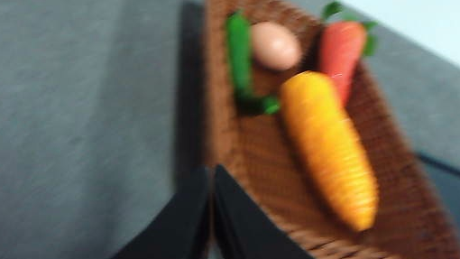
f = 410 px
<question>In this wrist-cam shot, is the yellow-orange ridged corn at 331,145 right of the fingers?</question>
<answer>Yes.</answer>
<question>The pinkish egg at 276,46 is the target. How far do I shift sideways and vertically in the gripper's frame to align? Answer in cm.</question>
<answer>6.3 centimeters right and 4.1 centimeters down.</answer>
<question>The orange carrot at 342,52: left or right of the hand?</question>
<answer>Right.</answer>
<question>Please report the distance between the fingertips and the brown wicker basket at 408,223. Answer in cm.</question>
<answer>24.8 centimeters.</answer>
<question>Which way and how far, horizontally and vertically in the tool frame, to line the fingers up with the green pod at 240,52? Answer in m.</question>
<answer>0.025 meters right and 0.036 meters down.</answer>
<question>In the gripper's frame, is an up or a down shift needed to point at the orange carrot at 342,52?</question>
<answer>Down.</answer>
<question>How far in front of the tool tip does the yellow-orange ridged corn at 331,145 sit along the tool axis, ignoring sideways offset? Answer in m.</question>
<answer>0.172 meters.</answer>
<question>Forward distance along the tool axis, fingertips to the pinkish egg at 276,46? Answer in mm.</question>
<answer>284 millimeters.</answer>
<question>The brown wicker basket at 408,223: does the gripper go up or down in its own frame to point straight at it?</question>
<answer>Down.</answer>
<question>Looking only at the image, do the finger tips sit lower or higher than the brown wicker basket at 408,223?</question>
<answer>Higher.</answer>
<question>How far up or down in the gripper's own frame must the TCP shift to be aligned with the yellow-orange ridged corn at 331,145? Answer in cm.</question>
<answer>8.8 centimeters down.</answer>
